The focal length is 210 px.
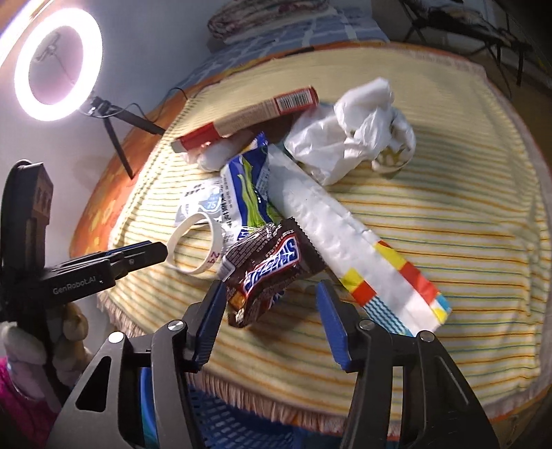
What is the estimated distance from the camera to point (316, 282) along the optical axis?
0.458 feet

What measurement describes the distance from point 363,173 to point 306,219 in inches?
2.60

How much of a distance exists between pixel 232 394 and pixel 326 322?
107 mm

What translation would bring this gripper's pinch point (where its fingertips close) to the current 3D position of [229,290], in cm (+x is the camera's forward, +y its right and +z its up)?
(1.6, -3.1, -0.7)

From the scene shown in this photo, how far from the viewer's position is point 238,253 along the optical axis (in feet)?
0.480

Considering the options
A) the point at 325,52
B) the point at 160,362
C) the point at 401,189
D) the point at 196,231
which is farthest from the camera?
the point at 325,52

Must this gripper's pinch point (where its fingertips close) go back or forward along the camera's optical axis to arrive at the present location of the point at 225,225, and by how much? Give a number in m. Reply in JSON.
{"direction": "forward", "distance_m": 0.053}

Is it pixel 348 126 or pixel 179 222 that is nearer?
pixel 348 126

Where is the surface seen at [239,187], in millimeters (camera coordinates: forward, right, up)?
(170, -26, 35)

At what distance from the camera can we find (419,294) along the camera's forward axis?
3.73 inches

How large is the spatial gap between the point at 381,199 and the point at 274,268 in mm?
95

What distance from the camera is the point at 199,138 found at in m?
0.183

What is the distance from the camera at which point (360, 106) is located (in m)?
0.124

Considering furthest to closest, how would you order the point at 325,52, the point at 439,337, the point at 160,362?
the point at 325,52 → the point at 439,337 → the point at 160,362

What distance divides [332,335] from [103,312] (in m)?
0.366

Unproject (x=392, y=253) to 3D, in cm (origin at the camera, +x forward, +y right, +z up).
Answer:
(11.2, 7.2, -1.4)

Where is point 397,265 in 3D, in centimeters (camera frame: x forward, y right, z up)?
(10.7, 7.3, -2.1)

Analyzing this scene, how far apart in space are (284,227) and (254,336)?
0.080m

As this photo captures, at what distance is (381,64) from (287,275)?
1.099ft

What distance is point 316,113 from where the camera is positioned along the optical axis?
0.169 m

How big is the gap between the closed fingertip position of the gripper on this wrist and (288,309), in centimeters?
2.3

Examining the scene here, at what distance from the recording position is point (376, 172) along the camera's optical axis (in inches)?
6.11

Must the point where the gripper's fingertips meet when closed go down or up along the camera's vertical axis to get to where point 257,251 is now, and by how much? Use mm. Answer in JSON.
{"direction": "up", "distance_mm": 22}

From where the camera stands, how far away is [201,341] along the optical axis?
7.1cm

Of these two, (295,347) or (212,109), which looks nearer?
(295,347)

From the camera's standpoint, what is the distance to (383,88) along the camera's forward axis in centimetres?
11.5

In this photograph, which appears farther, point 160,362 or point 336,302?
point 336,302
